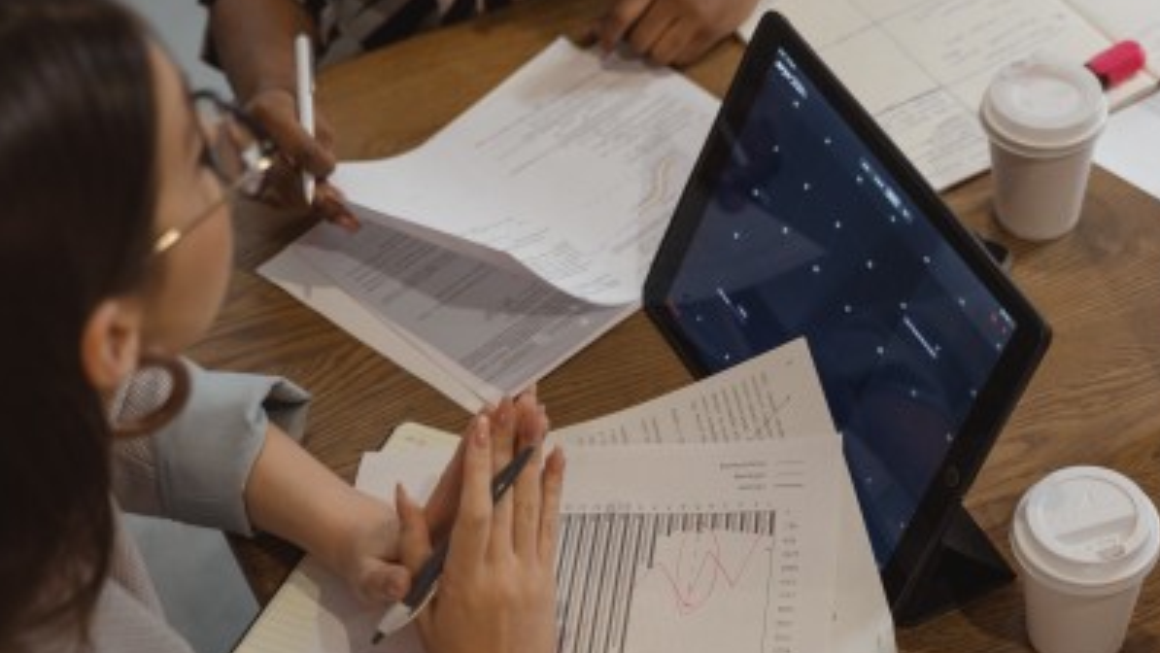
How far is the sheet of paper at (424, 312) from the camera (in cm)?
127.5
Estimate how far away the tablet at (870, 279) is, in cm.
107.4
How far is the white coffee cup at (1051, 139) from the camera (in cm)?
122.9
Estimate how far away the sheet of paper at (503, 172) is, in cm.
134.1
